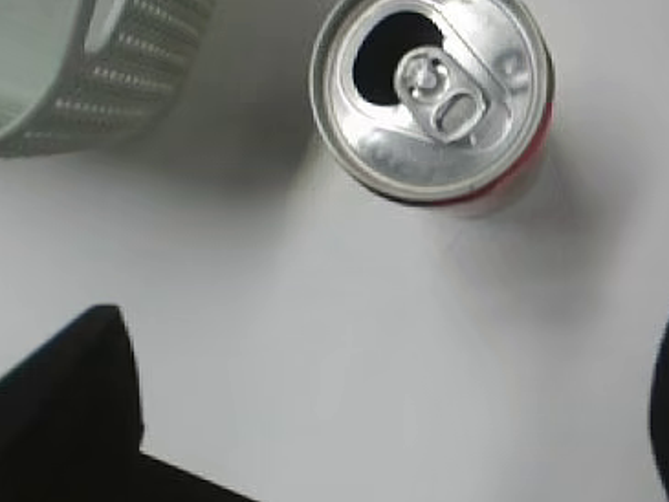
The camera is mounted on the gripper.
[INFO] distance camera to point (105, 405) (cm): 11
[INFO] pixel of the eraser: no eraser in this image
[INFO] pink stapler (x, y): not visible
